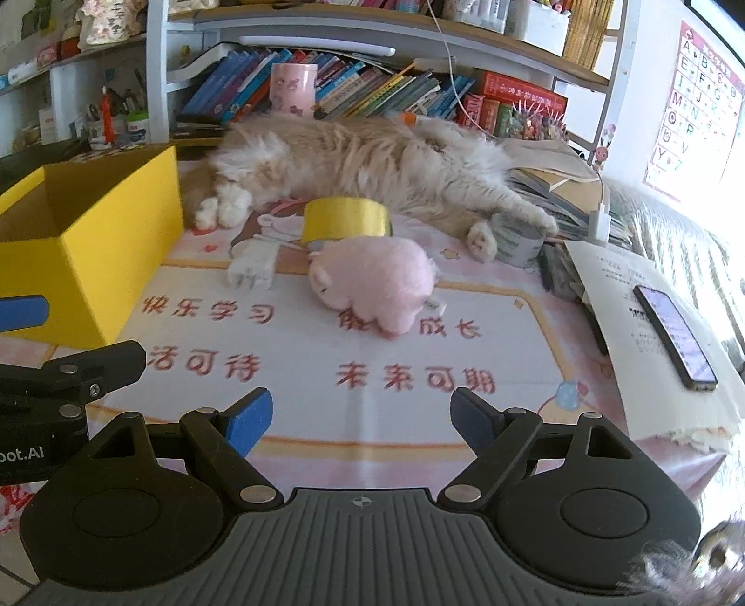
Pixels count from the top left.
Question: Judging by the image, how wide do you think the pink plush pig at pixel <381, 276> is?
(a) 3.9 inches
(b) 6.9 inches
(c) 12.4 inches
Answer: a

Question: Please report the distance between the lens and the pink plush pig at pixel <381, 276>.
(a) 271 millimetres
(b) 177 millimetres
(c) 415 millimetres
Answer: a

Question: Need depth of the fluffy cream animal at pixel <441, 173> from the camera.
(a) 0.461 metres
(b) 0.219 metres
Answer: a

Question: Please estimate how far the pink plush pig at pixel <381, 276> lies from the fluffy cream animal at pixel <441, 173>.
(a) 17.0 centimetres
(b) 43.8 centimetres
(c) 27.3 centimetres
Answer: c

